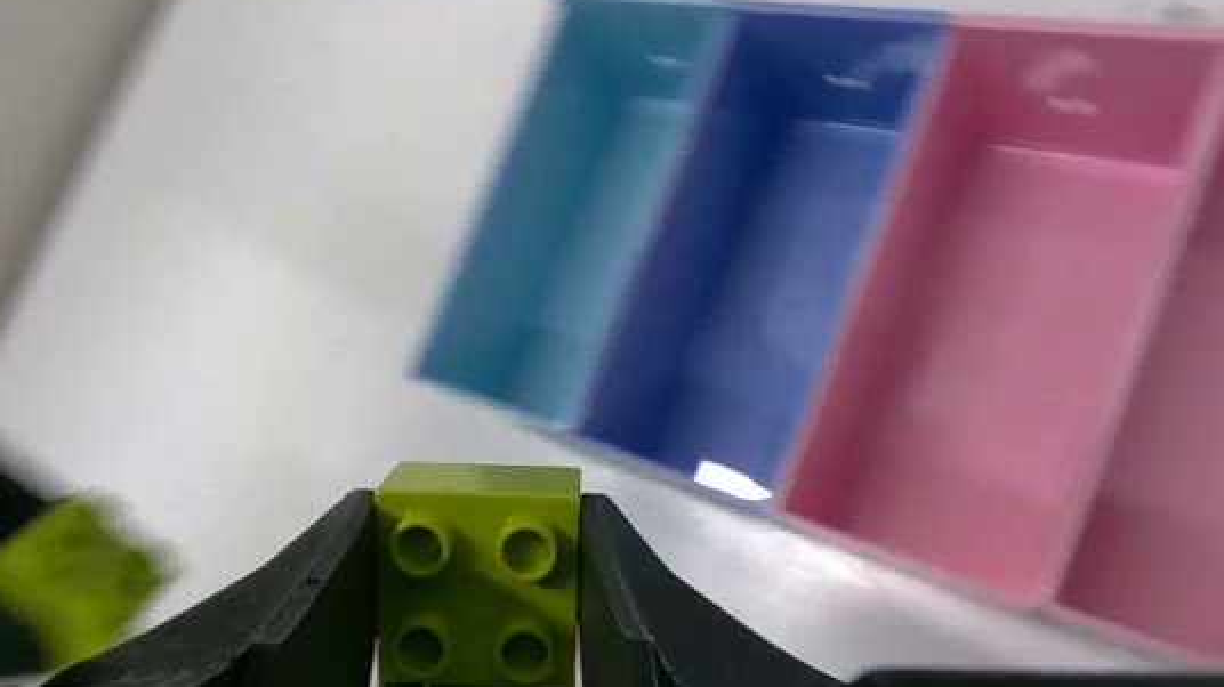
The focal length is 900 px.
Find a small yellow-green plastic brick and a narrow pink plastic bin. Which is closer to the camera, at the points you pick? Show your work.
Small yellow-green plastic brick: at (65, 576), depth ≈ 19.8 cm
Narrow pink plastic bin: at (962, 423), depth ≈ 31.2 cm
Comparison: 19.8 < 31.2
Closer: small yellow-green plastic brick
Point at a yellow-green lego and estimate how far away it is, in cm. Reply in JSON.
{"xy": [476, 537], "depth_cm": 13.5}
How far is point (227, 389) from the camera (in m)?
0.50
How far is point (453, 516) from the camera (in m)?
0.14
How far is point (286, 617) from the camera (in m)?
0.09
